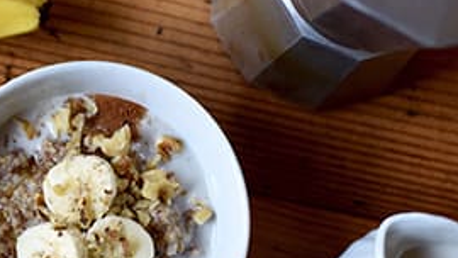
Operator: is the banana slice on oatmeal at (x=80, y=189) over 10 millimetres wide
Robot: Yes.
